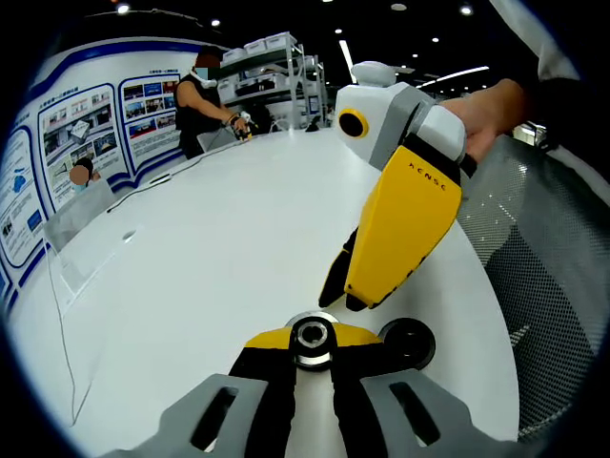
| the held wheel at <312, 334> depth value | 125 mm |
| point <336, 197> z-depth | 330 mm |
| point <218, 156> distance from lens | 851 mm |
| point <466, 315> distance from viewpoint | 125 mm |
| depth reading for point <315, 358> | 106 mm |
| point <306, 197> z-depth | 341 mm |
